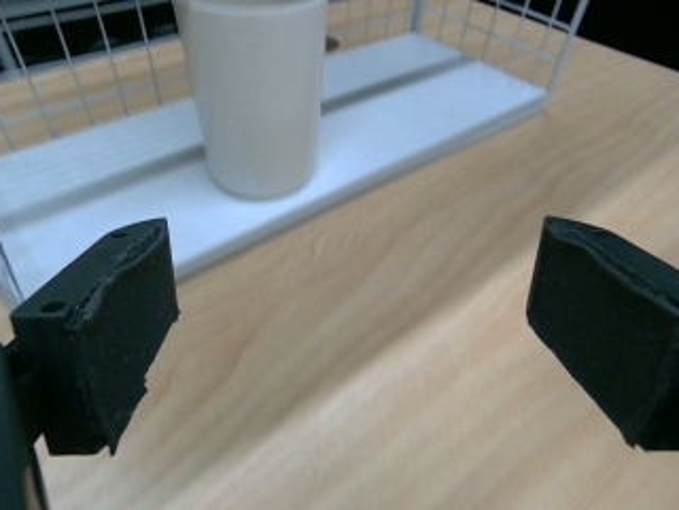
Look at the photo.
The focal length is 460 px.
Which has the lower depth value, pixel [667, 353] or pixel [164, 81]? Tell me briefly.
Pixel [667, 353], I think.
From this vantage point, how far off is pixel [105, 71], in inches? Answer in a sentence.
It's roughly 15.6 inches from the lens.
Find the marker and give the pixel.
I don't see the marker anywhere in the frame.
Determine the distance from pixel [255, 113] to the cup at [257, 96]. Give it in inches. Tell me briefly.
Approximately 0.4 inches.
